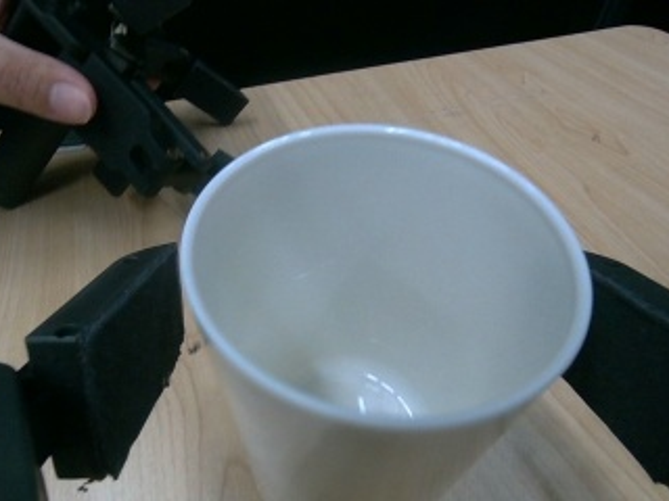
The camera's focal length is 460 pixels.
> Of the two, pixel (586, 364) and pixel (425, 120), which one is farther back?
Pixel (425, 120).
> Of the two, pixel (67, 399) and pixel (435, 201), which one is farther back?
Pixel (435, 201).
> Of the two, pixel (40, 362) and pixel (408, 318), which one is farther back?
Pixel (408, 318).
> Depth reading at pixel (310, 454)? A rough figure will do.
0.06 meters.
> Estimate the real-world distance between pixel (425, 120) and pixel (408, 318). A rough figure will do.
0.21 meters.
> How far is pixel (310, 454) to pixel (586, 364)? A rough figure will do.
0.05 meters.
